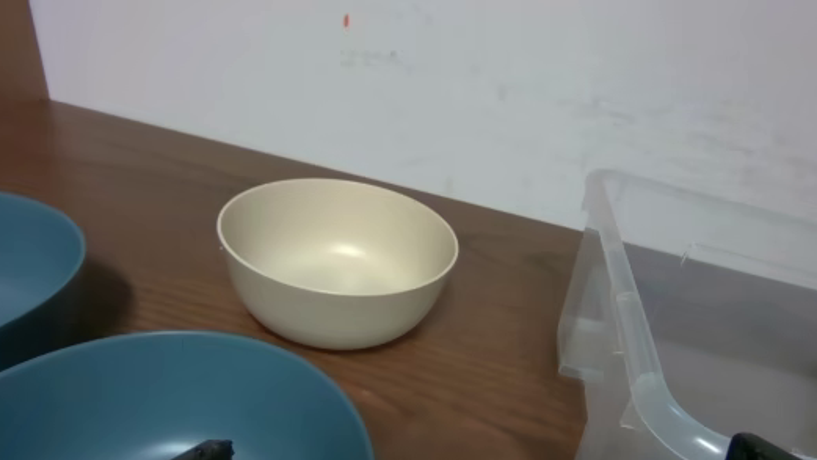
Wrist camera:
Suppose a fan blew on the blue bowl at 87,415 from the side that faces the centre of the picture. Which way would it get pushed, left or right? -> left
Should someone behind the camera, looking the same way, grab the blue bowl at 87,415 with their right or left hand if they want to reach across their body? -> right
